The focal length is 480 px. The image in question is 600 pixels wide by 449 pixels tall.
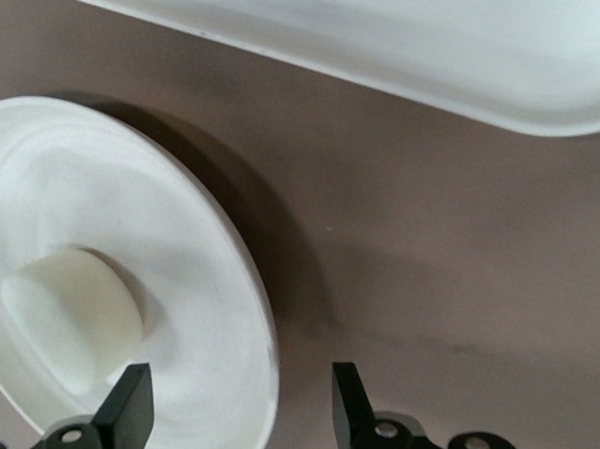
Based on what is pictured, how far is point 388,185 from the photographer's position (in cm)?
16.6

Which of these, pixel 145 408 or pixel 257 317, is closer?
pixel 145 408

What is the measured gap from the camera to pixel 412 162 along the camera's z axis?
0.524 feet

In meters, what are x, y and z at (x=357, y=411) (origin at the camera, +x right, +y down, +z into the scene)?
(0.015, 0.049, 0.126)

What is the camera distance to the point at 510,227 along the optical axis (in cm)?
15.6

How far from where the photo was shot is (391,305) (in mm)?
182

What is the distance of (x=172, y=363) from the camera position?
0.231 meters

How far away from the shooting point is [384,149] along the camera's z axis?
6.37 inches

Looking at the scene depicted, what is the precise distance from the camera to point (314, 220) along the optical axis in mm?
181

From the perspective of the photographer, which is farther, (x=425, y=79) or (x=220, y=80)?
(x=220, y=80)

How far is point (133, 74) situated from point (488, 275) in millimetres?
154

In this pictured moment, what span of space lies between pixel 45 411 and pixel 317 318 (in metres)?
0.180

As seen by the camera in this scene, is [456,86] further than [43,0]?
No

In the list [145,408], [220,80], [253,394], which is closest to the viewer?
[145,408]

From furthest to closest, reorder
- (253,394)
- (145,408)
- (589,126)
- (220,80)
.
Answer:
(253,394) → (220,80) → (145,408) → (589,126)

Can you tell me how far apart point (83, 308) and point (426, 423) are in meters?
0.152

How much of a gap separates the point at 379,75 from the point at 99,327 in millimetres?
160

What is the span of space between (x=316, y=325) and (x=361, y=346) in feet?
0.064

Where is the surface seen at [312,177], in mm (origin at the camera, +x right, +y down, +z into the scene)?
(5, -17, 175)

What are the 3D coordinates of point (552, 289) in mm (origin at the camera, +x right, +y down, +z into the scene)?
(81, 21, 158)

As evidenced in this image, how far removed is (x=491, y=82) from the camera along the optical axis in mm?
138

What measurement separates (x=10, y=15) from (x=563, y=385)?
26.7 cm

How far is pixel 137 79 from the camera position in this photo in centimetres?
18.9
